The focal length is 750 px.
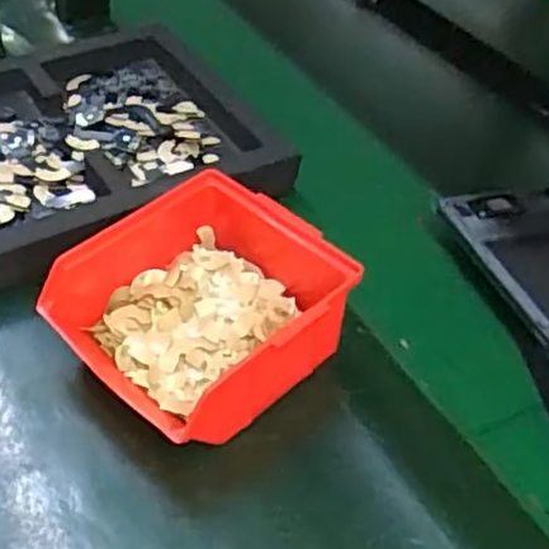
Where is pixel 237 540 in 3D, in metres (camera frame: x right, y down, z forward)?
(-0.018, 0.127, 0.353)

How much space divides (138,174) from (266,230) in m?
0.130

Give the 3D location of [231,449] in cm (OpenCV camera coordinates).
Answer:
(-2.3, 9.2, 38.9)

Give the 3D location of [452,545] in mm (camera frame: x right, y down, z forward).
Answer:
(84, 129, 361)

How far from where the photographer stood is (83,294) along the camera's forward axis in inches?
16.84

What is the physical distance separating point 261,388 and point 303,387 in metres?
0.048

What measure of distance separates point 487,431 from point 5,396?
267mm

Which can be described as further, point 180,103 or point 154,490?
point 180,103

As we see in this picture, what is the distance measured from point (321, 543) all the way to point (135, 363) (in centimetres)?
13.4

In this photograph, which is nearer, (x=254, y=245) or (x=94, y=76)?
(x=254, y=245)

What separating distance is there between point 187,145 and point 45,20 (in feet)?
0.875

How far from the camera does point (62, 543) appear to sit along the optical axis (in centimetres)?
33.9

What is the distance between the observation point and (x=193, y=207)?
1.467 ft

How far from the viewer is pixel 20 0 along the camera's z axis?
0.736m

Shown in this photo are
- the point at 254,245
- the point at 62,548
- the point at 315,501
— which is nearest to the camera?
the point at 62,548

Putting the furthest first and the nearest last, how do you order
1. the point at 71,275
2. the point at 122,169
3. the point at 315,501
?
the point at 122,169, the point at 71,275, the point at 315,501

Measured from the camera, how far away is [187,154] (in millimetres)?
546

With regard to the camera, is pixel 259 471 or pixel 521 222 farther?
pixel 521 222

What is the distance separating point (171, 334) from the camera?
0.414 meters

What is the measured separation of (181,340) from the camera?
41.0 centimetres

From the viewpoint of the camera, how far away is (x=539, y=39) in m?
1.041

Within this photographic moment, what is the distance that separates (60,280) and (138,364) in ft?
0.206

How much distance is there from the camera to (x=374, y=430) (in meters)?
0.404
